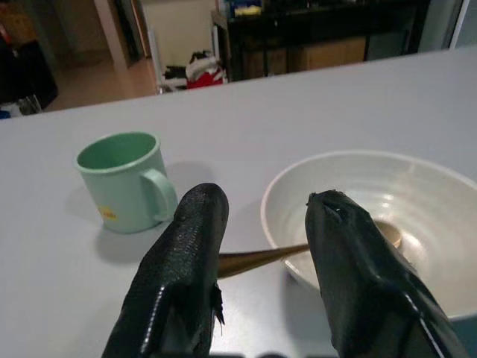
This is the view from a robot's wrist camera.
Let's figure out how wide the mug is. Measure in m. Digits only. 0.071
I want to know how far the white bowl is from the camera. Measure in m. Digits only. 0.248
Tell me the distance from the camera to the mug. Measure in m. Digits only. 0.262
